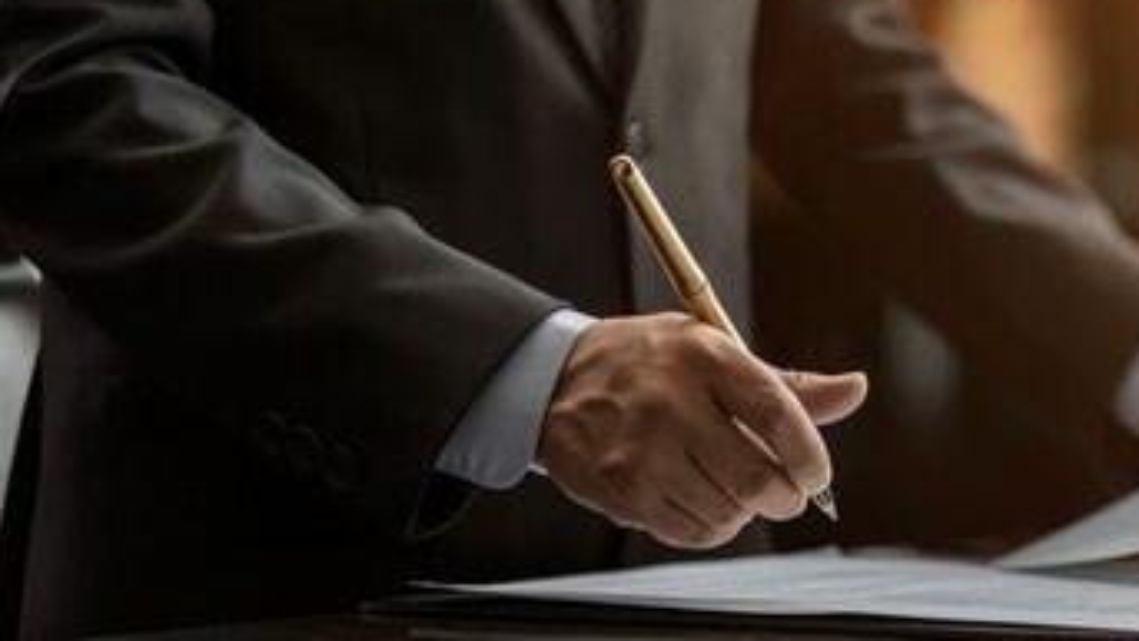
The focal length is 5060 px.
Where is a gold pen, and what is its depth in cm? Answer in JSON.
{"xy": [685, 270], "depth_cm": 163.2}
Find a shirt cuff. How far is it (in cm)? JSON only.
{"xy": [513, 406], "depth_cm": 163.0}
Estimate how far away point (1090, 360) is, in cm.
202.3
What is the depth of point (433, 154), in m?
1.835
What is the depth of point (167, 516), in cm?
183.4
